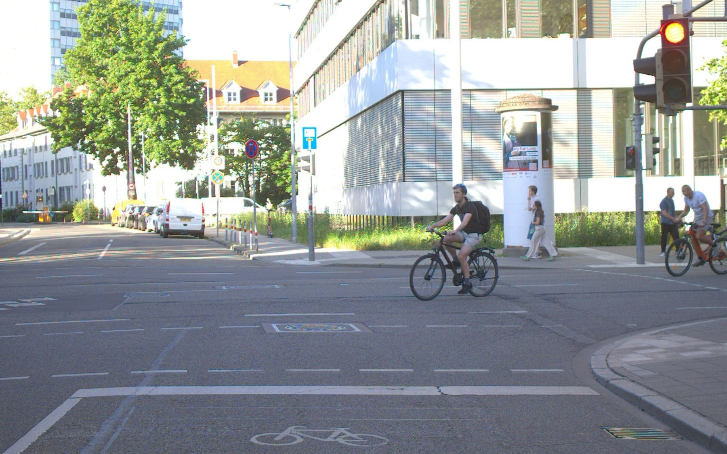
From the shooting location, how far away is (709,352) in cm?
1373

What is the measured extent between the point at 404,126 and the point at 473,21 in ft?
22.4

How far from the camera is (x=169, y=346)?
1482 centimetres

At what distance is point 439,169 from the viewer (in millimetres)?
47143

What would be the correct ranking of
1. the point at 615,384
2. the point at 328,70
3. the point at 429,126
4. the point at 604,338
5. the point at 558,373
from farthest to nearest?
the point at 328,70
the point at 429,126
the point at 604,338
the point at 558,373
the point at 615,384

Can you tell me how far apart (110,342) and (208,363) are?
8.67 feet

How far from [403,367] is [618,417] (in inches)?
124

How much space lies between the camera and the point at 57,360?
46.4 feet

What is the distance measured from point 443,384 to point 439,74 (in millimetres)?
35631

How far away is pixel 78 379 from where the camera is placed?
1237 cm

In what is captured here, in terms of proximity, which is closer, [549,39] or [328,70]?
[549,39]

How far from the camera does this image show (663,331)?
1664 cm

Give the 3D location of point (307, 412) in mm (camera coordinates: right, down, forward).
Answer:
(-423, 1384, 10391)

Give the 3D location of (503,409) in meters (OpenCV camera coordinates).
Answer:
(1.07, 1.39, 10.67)

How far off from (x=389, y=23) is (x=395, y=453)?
4612 cm

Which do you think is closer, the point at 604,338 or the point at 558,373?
the point at 558,373

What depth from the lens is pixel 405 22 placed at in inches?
1943

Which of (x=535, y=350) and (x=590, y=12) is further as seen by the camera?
(x=590, y=12)

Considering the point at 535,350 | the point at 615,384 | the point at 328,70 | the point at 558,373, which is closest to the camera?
the point at 615,384

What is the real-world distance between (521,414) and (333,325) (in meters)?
6.81

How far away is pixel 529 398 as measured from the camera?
36.8ft

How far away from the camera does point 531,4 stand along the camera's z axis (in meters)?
47.5

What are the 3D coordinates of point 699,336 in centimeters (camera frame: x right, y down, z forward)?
(379, 123, 1564)
